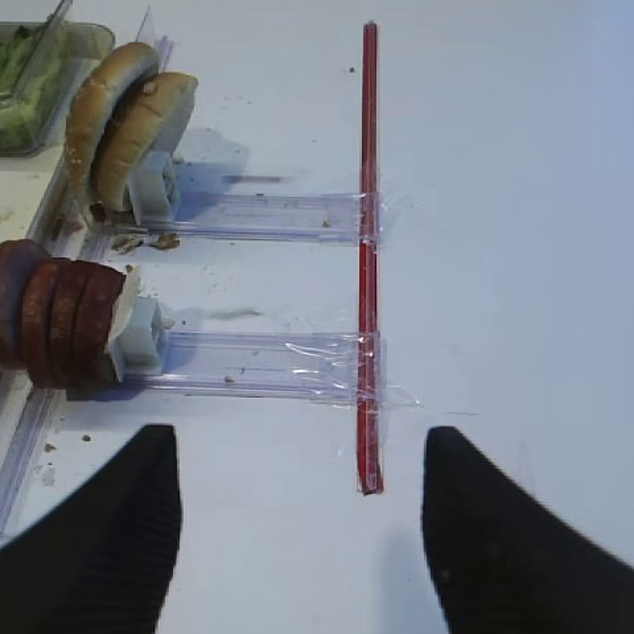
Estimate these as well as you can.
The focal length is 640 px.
From the fingertips, the distance to the red strip at (367, 252) comes to 28 cm.
